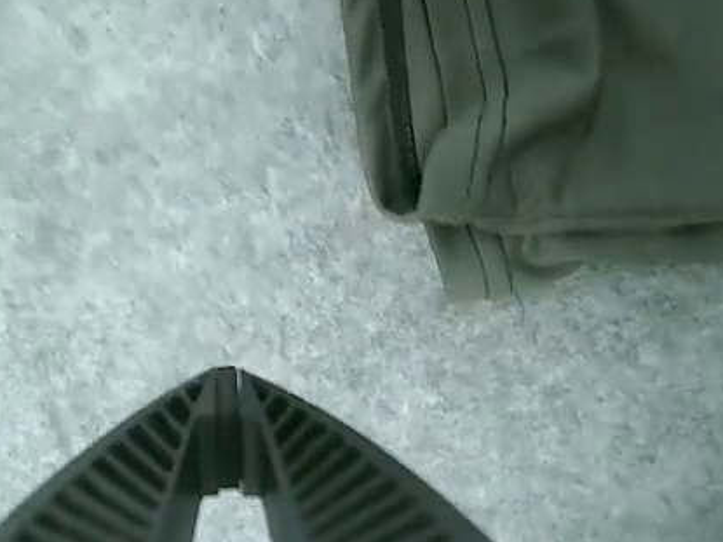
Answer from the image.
Query: From this vantage point, how far off is pixel 51,128? [cm] Reply in plain English.
Result: It's 24.5 centimetres away.
Query: How far off is pixel 608,222 from whoever took this picture? [cm] Reply in plain English.
Result: 22.4 centimetres, roughly.
Query: Find the distance between pixel 633,408 and pixel 685,180. [cm] Reply in plain English.
Result: Best guess: 7.0 centimetres.
